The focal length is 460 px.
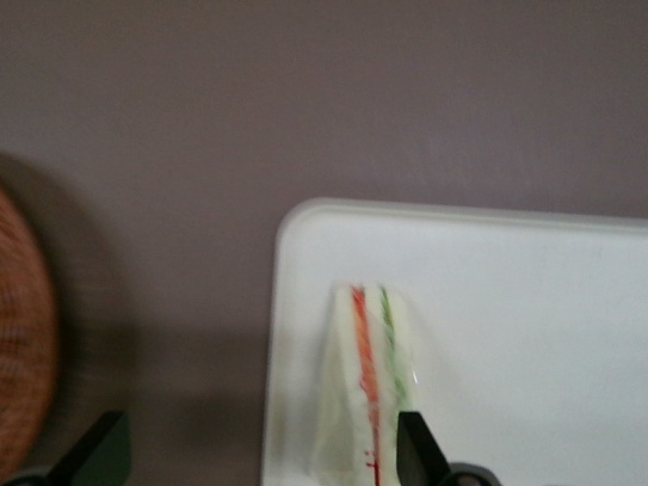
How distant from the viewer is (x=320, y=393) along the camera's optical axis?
13.18 inches

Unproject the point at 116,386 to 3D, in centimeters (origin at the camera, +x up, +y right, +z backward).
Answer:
(-10.8, -15.7, -34.2)

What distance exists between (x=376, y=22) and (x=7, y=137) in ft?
0.945

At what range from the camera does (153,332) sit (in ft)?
1.123

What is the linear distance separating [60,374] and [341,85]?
302mm

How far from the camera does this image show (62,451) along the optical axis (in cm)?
34.2

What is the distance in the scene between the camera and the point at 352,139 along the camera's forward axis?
0.341m

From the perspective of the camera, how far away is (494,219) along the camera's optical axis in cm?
33.4

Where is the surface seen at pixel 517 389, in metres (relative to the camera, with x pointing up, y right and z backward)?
(-0.106, 0.140, -0.331)

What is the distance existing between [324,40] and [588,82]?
19.2cm

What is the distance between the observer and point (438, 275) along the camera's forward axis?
13.15 inches

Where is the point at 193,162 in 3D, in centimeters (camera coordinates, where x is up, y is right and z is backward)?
(5.9, -9.6, -34.4)

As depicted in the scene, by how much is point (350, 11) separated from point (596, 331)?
29.1cm

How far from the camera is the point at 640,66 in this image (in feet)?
1.097

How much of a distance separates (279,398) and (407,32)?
0.282m

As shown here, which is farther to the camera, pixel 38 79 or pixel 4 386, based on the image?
pixel 38 79

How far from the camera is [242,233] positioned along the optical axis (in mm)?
342

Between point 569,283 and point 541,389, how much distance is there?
0.260 ft

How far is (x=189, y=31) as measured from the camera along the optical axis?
34.6 centimetres
